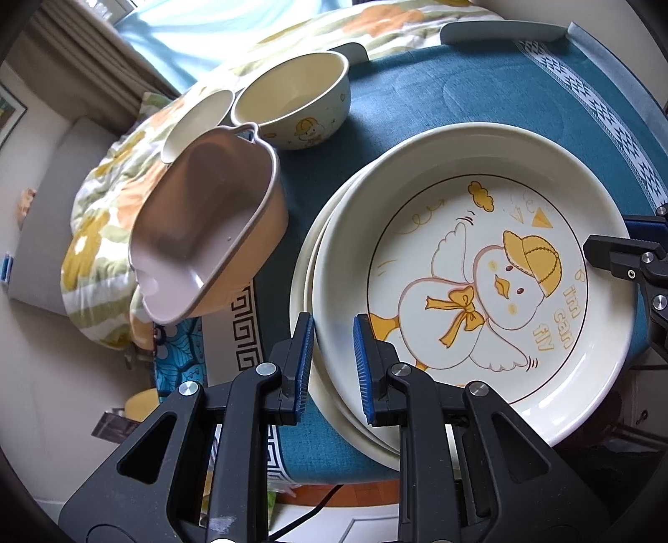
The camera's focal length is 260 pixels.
the small white dish at (196, 121) range from camera: 26.2 centimeters
cream duck-print plate pixel: (480, 284)
sensor-to-pink-brown eared bowl distance: 23.4 centimeters
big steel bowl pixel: No big steel bowl in view
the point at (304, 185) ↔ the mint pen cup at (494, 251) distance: No mint pen cup in view
